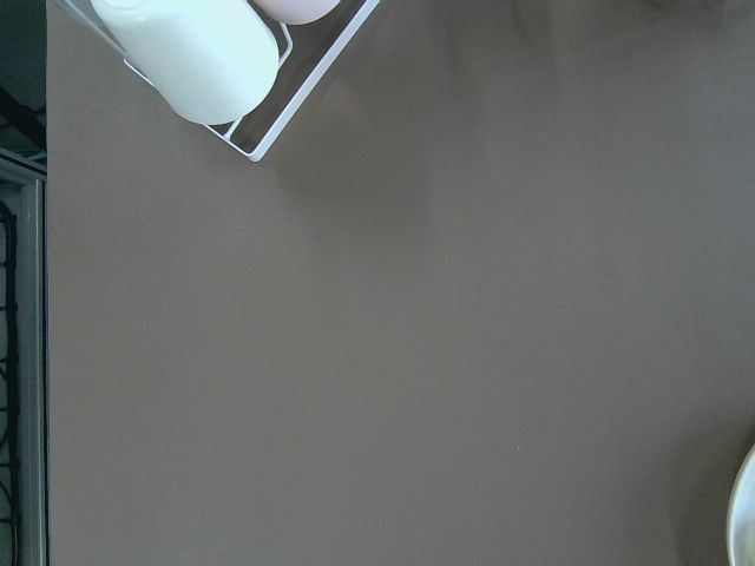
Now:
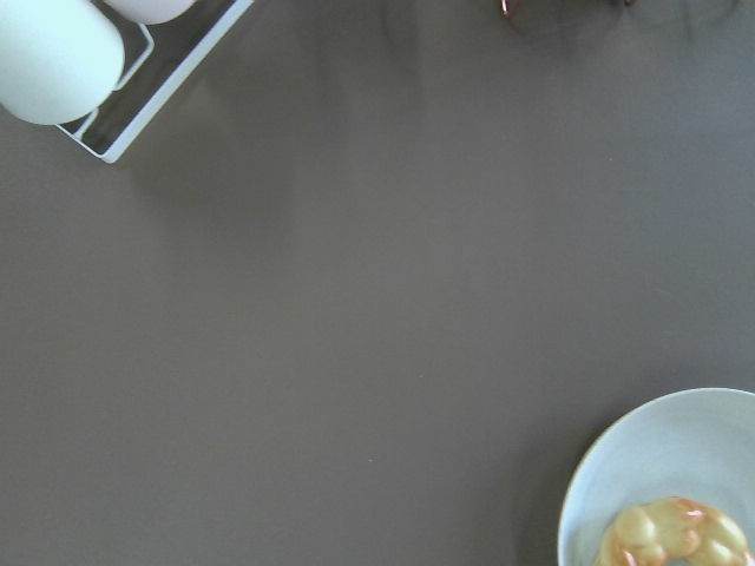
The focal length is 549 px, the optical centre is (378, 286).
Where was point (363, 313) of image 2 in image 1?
[503, 298]
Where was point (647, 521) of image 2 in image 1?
out of view
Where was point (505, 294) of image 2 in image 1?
[652, 276]
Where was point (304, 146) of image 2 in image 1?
[439, 135]
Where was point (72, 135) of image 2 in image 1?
[222, 135]
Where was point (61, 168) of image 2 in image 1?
[212, 167]
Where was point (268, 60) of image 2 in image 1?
[401, 53]
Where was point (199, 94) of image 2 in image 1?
[336, 91]
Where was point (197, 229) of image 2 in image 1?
[338, 220]
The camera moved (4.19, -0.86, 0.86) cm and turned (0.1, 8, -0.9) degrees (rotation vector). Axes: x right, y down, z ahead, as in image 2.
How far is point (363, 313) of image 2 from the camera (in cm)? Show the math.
Same point in image 1: (503, 298)
Lens distortion: small
Without the rotation = (503, 298) rotated by (-0.1, -8, 0.9) degrees = (424, 300)
Shift in x = 424 - 363 = 61 px
Pixels from centre = 424 - 378 = 46 px
Depth = (focal length · move right - pixels from centre · move ahead) / shift = (549 · 4.19 - 46 · 0.86) / 61 = (2300.31 - 39.56) / 61 = 2260.75 / 61 = 37.1 cm
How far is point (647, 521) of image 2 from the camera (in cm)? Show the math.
Same point in image 1: out of view, so can't triangulate
Estimated depth ≈ 34.9 cm
